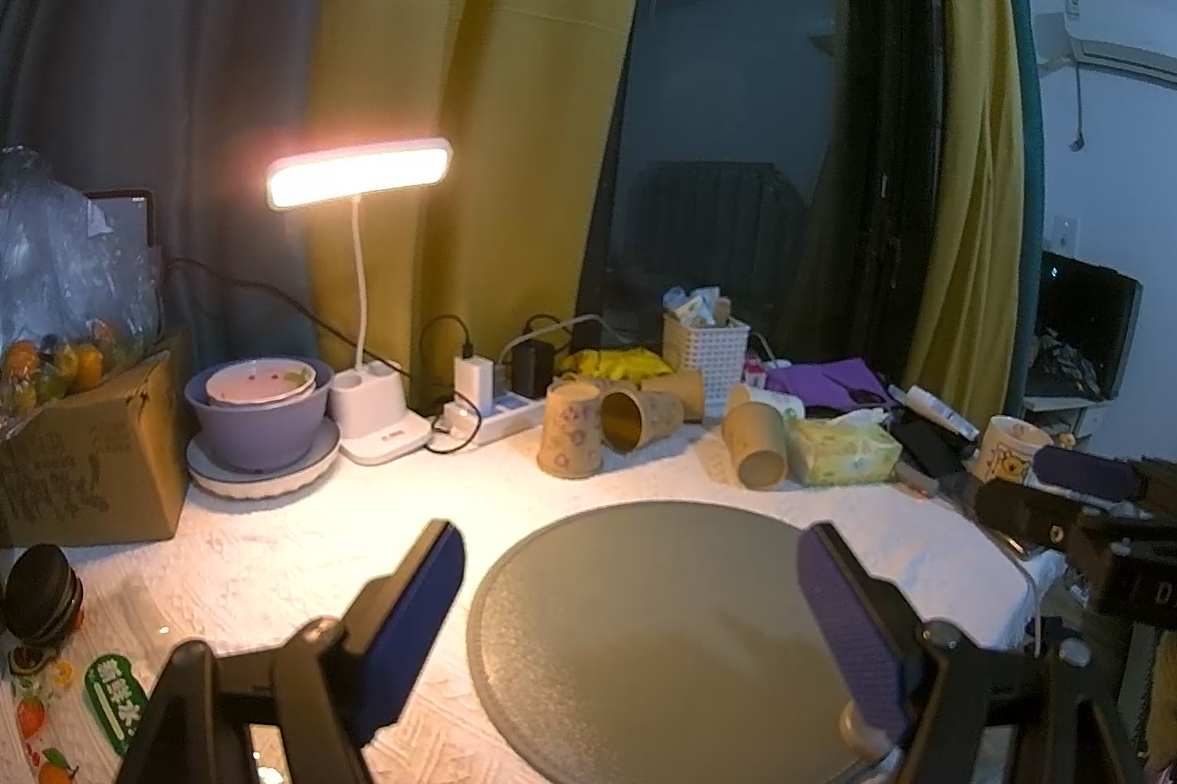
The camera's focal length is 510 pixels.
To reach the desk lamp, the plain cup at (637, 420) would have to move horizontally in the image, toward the left.
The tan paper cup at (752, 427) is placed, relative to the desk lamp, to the right in this shot.
